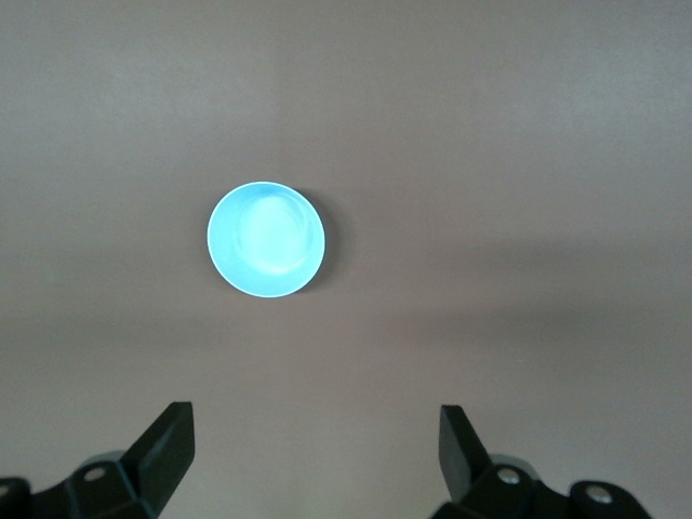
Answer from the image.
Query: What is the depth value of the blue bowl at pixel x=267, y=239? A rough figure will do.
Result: roughly 467mm
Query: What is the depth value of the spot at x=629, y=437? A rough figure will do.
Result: roughly 511mm
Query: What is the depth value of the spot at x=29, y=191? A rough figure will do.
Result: roughly 461mm
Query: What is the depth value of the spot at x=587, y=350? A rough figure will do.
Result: roughly 488mm
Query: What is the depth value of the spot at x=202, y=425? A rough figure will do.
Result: roughly 526mm
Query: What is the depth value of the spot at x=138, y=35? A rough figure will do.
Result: roughly 420mm
